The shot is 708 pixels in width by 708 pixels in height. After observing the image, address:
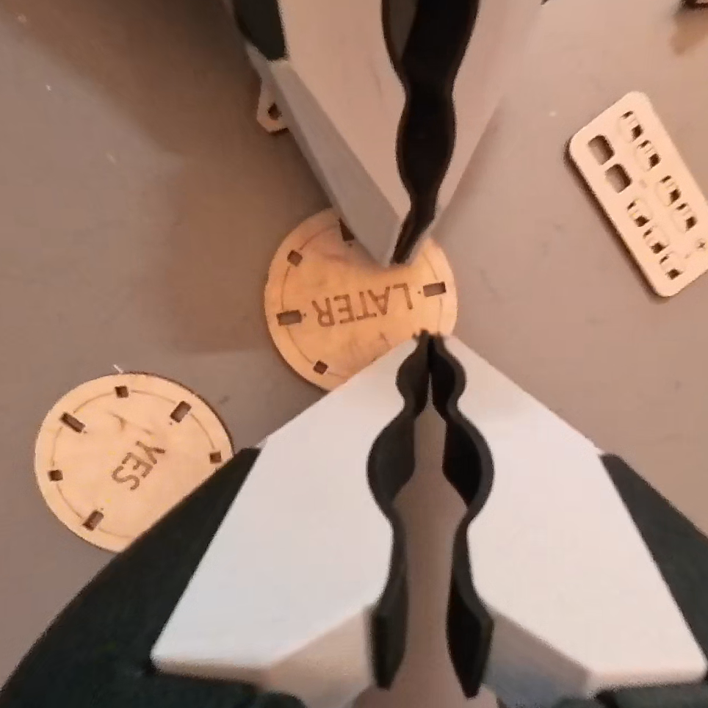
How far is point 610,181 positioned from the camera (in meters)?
0.162

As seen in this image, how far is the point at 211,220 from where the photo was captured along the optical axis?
0.167 m

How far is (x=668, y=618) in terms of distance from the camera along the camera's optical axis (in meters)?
0.063

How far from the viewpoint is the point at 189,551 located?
0.079 m

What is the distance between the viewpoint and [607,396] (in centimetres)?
17.0

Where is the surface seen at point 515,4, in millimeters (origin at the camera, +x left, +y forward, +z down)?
(-33, 117, -67)

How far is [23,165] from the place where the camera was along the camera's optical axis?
0.547 feet

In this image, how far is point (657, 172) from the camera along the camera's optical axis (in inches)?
6.25

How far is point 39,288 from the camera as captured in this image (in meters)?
0.171

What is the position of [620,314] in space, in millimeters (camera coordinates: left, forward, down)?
(-81, 167, -11)

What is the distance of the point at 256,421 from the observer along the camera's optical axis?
17.4cm

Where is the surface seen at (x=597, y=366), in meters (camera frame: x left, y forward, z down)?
(-0.075, 0.169, 0.005)
